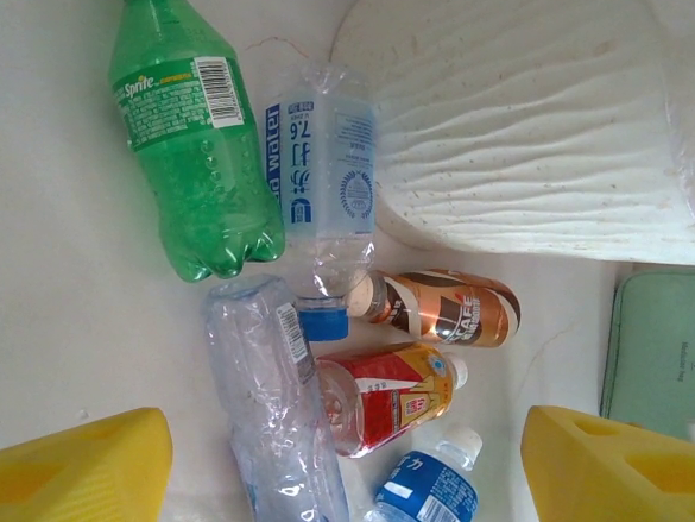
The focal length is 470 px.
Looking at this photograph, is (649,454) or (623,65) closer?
(649,454)

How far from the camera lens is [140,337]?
9.59 inches

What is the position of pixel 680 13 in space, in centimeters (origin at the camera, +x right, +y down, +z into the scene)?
(11.6, -8.6, 16.4)

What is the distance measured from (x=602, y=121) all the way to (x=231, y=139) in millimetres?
163

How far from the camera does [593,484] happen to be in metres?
0.070

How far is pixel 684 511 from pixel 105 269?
0.240 metres

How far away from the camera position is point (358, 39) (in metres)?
0.308

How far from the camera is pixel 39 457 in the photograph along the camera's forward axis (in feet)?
0.233

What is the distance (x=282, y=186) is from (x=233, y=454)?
0.163 meters

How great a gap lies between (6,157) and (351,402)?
215 mm

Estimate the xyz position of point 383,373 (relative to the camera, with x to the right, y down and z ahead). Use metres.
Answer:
(0.022, 0.070, 0.291)

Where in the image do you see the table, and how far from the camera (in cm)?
[29, 270], 21.0 cm

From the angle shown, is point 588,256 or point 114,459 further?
point 588,256

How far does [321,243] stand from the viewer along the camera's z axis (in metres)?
0.258

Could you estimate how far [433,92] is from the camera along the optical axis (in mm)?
256

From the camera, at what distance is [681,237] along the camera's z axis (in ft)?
0.718

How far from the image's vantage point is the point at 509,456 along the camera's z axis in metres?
0.493

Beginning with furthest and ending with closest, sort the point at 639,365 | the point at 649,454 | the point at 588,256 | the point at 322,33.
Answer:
the point at 639,365, the point at 322,33, the point at 588,256, the point at 649,454
